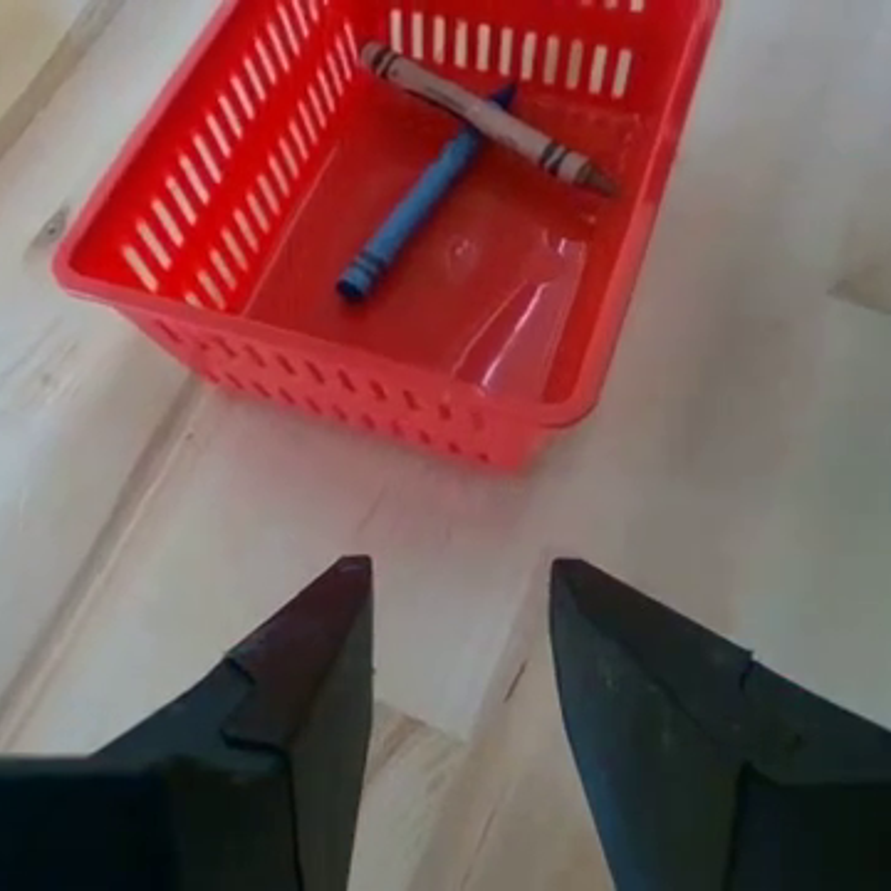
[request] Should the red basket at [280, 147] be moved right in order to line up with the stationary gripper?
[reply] Yes
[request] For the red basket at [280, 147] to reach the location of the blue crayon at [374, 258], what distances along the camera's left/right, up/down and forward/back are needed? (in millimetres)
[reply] right: 26, down: 33, back: 7
